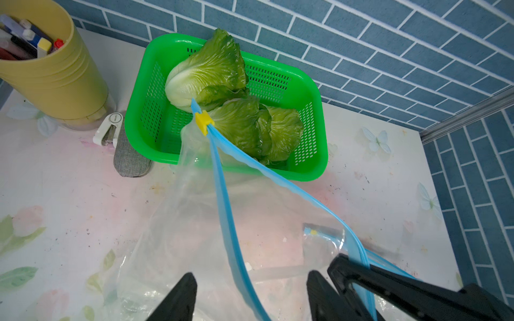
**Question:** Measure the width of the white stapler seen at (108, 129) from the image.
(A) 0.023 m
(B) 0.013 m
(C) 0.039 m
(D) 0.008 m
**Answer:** C

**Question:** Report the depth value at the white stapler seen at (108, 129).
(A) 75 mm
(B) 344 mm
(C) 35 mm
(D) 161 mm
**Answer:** B

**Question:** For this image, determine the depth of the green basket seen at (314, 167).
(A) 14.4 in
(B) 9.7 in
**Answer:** A

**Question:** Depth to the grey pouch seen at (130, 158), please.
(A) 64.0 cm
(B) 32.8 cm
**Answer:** B

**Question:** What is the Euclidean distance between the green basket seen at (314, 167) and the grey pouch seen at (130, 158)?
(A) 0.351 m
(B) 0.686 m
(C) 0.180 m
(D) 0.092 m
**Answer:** A

